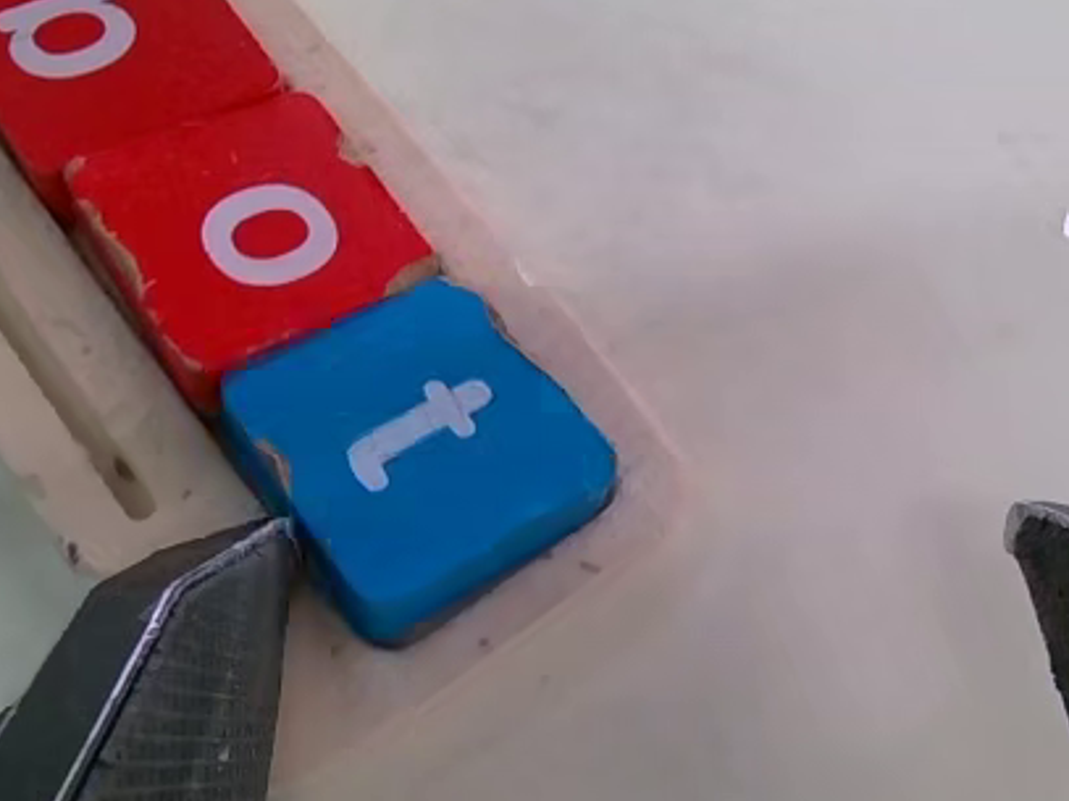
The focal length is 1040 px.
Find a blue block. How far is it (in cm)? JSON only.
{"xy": [434, 458], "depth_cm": 10.7}
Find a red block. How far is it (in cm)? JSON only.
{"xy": [106, 43], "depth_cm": 12.0}
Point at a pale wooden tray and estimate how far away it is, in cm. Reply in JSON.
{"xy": [114, 458], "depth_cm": 11.0}
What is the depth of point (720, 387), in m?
0.130
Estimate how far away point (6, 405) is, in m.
0.111
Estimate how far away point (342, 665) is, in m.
0.106
